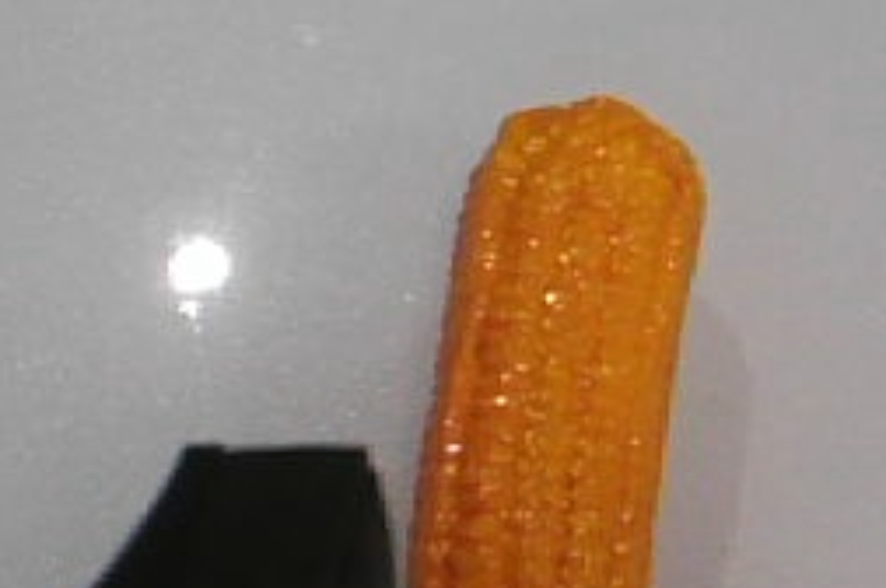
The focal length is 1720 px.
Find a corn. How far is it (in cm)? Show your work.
Pixel: (579, 225)
Edge pixels: (425, 470), (657, 504)
Size in the image = sqrt((657 - 425)**2 + (504 - 470)**2) = 234 px
Real size ~ 3.9 cm
Distance = focal length * real size / size in the image = 1720 * 3.9 / 234 = 28.7 cm
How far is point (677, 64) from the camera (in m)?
0.382
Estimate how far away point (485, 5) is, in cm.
38.9
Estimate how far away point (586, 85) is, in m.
0.377
